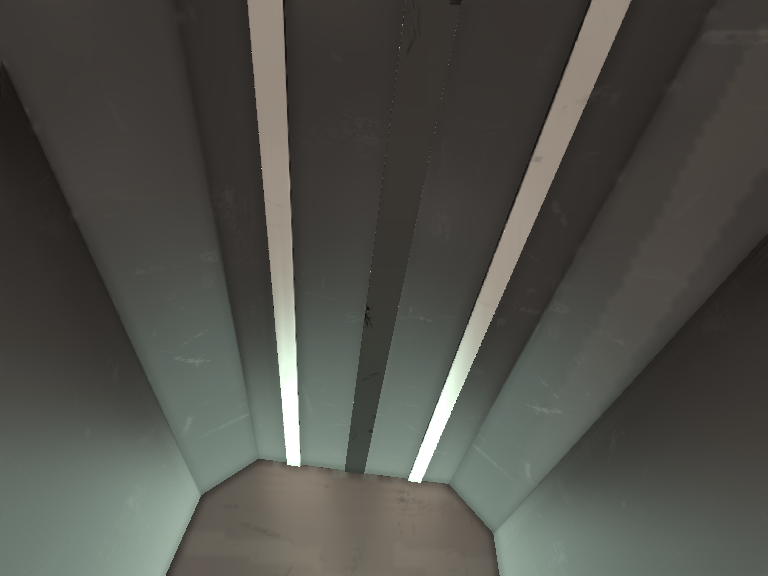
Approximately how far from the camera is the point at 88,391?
137 millimetres

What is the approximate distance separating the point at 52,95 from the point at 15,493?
124mm

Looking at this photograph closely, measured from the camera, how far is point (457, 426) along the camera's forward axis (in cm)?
23.6

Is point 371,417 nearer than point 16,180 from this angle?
No

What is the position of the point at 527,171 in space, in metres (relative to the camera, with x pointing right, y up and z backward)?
(0.052, 0.042, -0.129)

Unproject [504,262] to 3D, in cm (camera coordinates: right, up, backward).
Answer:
(5.2, 1.1, -15.3)

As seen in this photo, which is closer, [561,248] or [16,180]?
[16,180]

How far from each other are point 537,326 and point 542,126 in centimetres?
9.6

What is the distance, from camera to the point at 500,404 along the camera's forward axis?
0.214 meters

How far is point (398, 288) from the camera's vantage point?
6.58 inches

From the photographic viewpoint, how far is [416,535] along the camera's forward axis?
0.257m

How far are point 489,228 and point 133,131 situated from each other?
133 mm

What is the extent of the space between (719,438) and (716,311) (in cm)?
4.0

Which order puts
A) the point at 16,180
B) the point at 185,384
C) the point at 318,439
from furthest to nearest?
the point at 318,439 > the point at 185,384 > the point at 16,180

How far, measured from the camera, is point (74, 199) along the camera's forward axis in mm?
117

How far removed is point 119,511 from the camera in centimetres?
16.7

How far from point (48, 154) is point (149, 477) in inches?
6.48

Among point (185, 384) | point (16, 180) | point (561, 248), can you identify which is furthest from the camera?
point (185, 384)

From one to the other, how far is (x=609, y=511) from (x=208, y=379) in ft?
0.682

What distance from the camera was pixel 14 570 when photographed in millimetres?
117

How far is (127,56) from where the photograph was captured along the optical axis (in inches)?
4.22

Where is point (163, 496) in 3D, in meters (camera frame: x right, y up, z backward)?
(-0.128, -0.121, -0.206)

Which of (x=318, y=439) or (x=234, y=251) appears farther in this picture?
(x=318, y=439)
